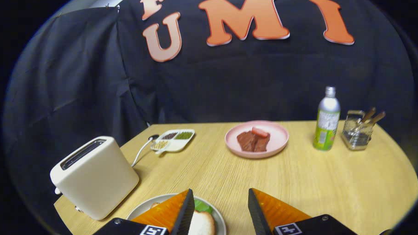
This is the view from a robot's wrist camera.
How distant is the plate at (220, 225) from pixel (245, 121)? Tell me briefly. About 59.6 centimeters apart.
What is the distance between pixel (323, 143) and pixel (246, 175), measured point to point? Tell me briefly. Somewhere around 23.4 centimeters.
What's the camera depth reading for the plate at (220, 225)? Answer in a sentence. Its depth is about 19.0 centimeters.
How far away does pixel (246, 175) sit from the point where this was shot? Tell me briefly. About 33.4 centimeters.
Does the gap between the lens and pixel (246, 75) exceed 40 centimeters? Yes
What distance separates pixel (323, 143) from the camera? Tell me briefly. Around 31.8 centimeters.
